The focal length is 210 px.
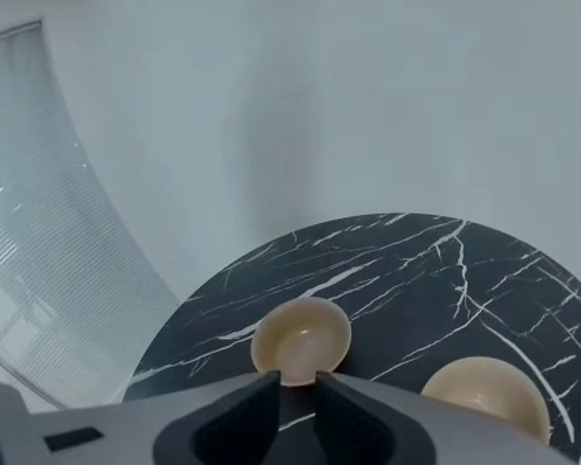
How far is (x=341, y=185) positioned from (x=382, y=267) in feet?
1.016

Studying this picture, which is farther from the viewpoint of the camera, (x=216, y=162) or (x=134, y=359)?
(x=134, y=359)

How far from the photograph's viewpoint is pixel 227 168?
0.729 metres

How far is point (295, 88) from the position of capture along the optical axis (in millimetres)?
531

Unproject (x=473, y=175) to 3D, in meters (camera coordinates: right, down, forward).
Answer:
(0.438, -0.156, 0.404)

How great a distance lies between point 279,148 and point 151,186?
763 millimetres

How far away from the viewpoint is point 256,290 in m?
0.390

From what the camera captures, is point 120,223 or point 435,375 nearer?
point 435,375

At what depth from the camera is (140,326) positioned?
1058mm

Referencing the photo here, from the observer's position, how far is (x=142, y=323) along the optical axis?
107.5cm

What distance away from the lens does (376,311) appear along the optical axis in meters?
0.264

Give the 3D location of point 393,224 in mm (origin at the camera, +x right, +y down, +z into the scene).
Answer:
(238, -23, 454)

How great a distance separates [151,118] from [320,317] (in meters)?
1.081

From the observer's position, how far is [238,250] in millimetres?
850

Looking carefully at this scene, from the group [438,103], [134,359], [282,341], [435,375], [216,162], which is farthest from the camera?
[134,359]

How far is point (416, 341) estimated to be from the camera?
8.00 inches

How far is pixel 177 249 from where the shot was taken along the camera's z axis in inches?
41.81

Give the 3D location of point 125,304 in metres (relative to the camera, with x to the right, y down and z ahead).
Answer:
(-1.021, 0.398, 1.019)

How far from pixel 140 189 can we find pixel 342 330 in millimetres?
1250

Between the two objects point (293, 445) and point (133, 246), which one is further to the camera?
point (133, 246)

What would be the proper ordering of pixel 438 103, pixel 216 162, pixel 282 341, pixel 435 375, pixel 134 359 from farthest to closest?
pixel 134 359
pixel 216 162
pixel 438 103
pixel 282 341
pixel 435 375

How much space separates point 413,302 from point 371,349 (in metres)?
0.097

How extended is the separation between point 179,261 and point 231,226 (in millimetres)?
516
